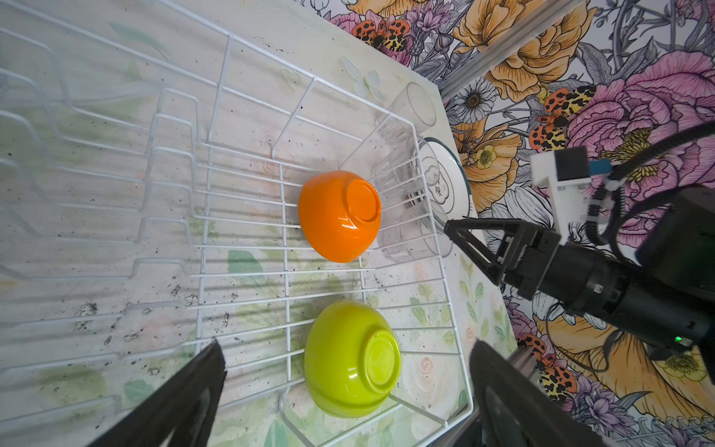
> left/right distance from the fingertips to the lime-green bowl near column 351, row 354
(Unit: mm)
Right by 5mm.
> left/right distance from the fingertips to the dish rack near column 157, row 252
(Unit: mm)
Left by 173mm.
> left/right distance from the fingertips to the orange bowl near column 339, row 202
(Unit: mm)
Left by 8mm.
> Along the line the hand is pointing, how far ahead of the fingertips does the orange bowl near column 339, row 202 lie? (Unit: mm)
~205mm.
> find the forward offset of the lime-green bowl near column 351, row 354 from the fingertips along the approach axis
(Unit: mm)
~101mm.
> Looking down the gripper's axis, how far ahead of the tips is the dish rack near column 157, row 252? (Unit: mm)
~133mm.
